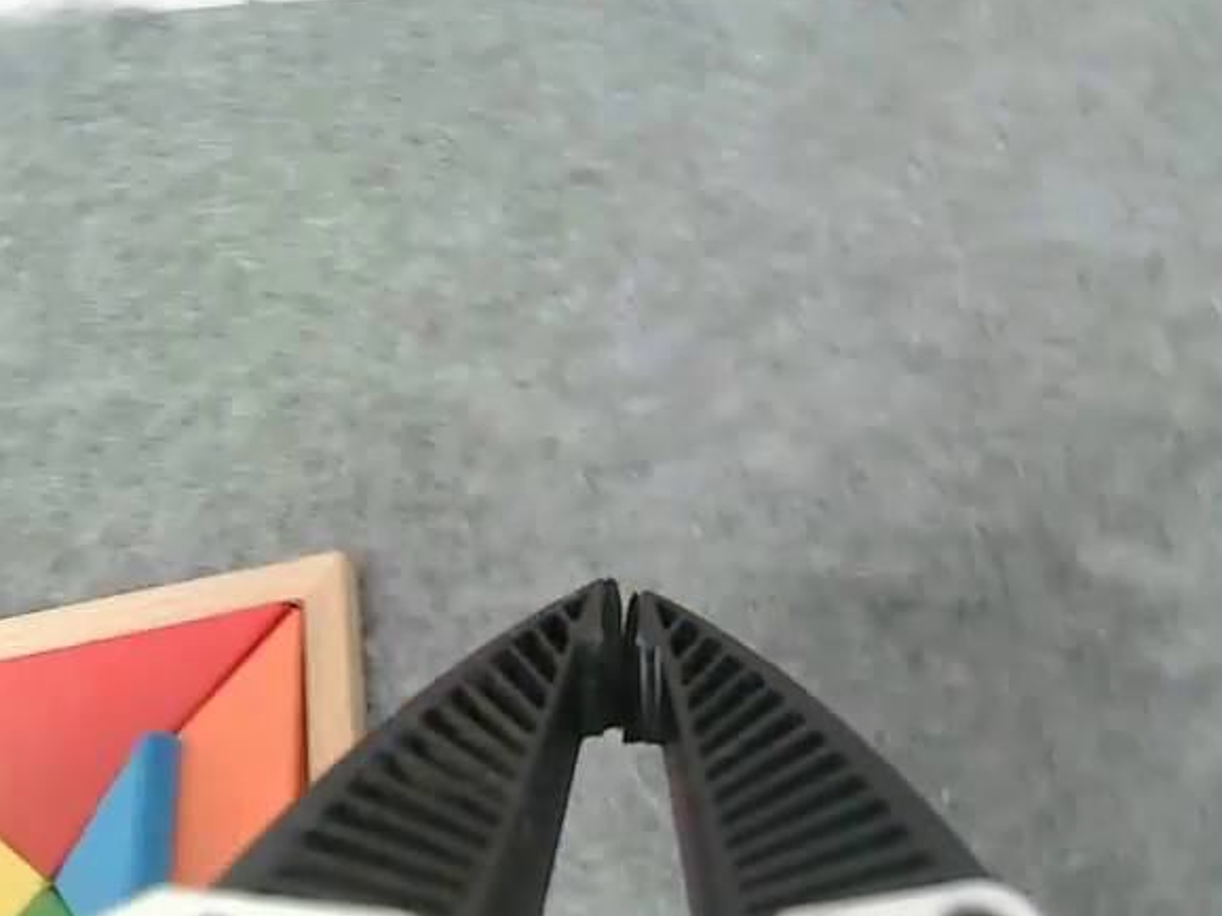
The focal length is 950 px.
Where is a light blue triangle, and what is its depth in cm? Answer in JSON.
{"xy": [119, 860], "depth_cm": 18.9}
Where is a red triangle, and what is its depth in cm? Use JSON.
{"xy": [72, 708], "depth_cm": 20.5}
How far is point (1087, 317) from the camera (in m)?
0.259
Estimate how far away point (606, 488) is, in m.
0.237
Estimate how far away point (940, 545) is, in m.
0.227
